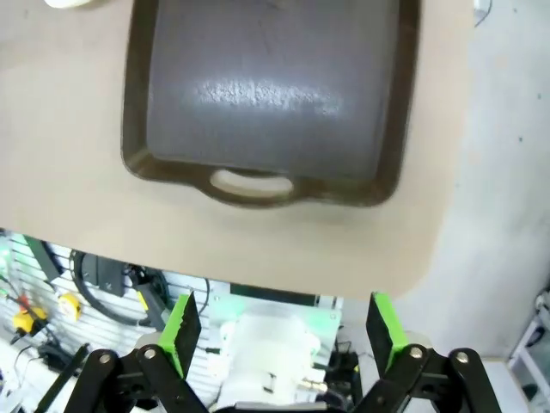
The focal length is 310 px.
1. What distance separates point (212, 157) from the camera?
approx. 32.3 centimetres
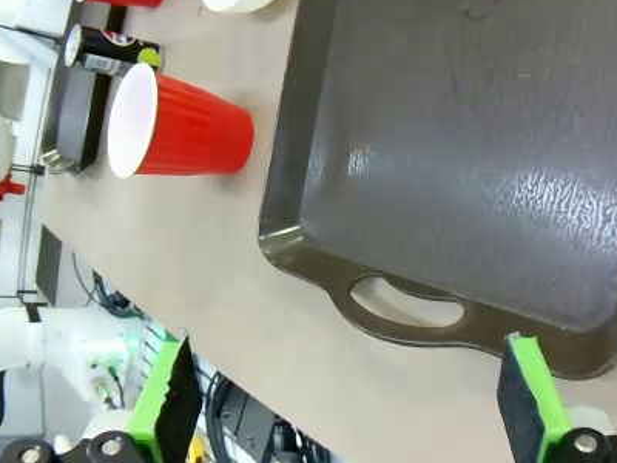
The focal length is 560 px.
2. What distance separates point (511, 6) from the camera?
approx. 29.7 centimetres
